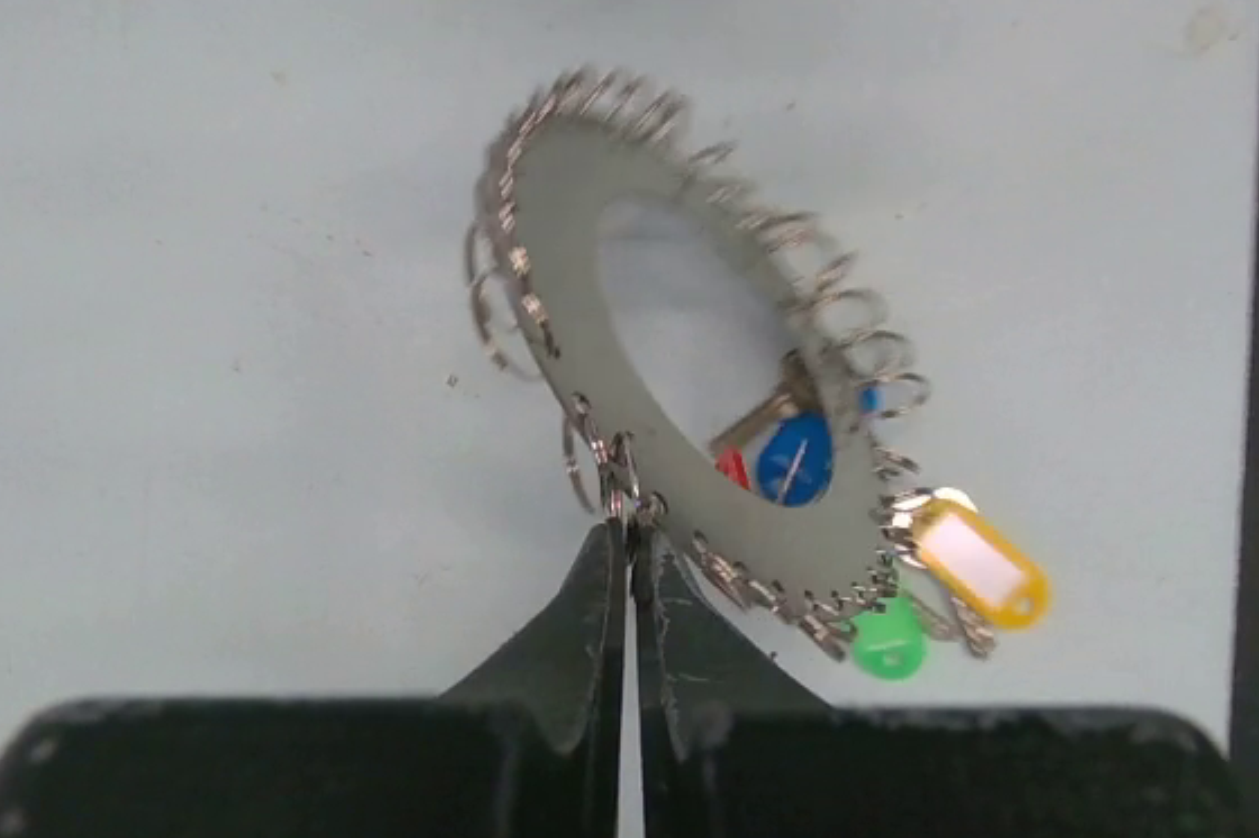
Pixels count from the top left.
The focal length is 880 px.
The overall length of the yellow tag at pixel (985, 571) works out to 48 millimeters.
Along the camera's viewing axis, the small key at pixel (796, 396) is 277 millimeters out.
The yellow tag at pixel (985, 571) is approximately 23 millimeters in width.
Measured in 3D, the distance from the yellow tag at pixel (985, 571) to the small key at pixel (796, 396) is 78 millimeters.
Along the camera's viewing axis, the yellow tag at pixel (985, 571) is 267 millimeters out.
